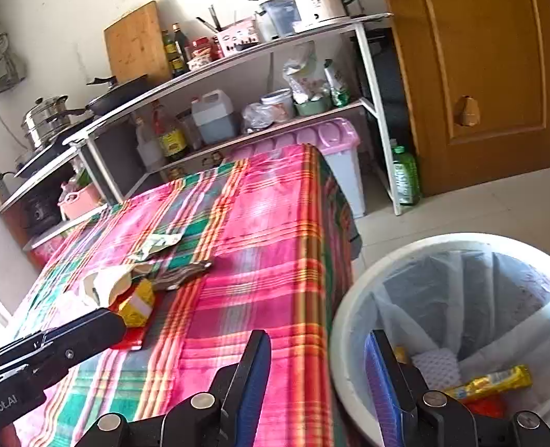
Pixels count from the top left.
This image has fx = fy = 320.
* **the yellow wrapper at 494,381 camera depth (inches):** 10
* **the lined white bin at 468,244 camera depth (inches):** 11
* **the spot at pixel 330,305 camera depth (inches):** 11
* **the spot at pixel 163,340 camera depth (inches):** 10
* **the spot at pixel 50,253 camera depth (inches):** 52
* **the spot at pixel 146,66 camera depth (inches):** 48
